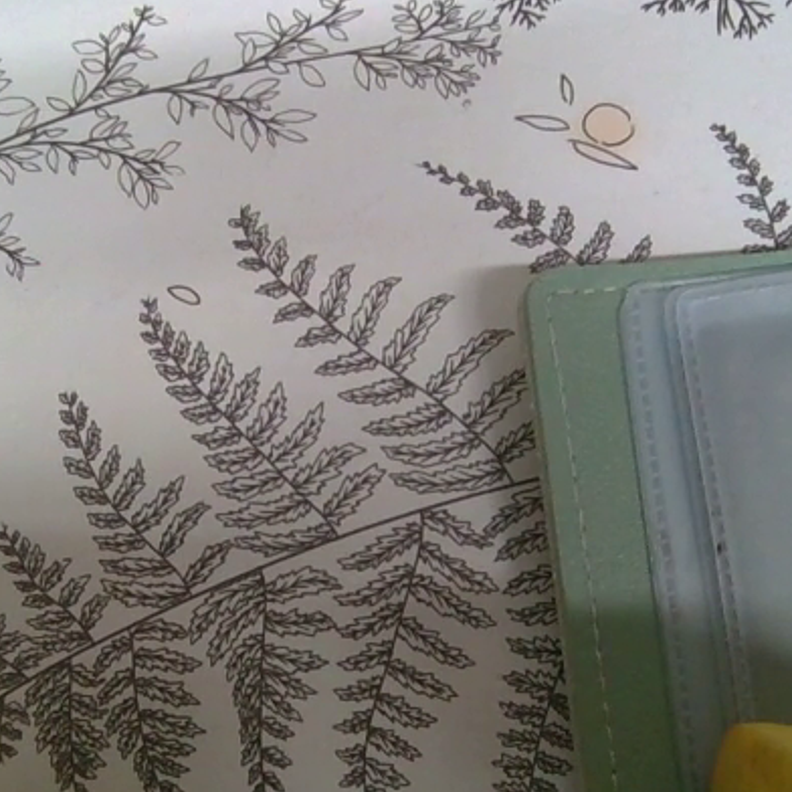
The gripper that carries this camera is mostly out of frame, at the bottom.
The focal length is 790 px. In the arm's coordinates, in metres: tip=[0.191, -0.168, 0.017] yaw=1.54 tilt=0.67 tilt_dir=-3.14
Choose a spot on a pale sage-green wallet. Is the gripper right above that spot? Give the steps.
Pale sage-green wallet: at (754, 415)
Going straight down, the gripper lands at: (344, 757)
Gap right in the picture ≈ 0.053 m
Gap up in the picture ≈ 0.042 m
Picture right, in the arm's axes = (cos(yaw), sin(yaw)) = (cos(1.54), sin(1.54)) = (0.031, 1.000)
Picture up, in the arm's axes = (-sin(yaw), cos(yaw)) = (-1.000, 0.031)
Move = gap right × picture right + gap up × picture up = 0.053 × (0.031, 1.000) + 0.042 × (-1.000, 0.031) = (-0.040, 0.054) m
Target = tip + move = (0.191, -0.168) + (-0.040, 0.054) = (0.151, -0.114) m
Distance to move = √((-0.040)² + 0.054²) = 0.067 m
Lined up (within 0.02 m)? 0.067 ≥ 0.02, so no
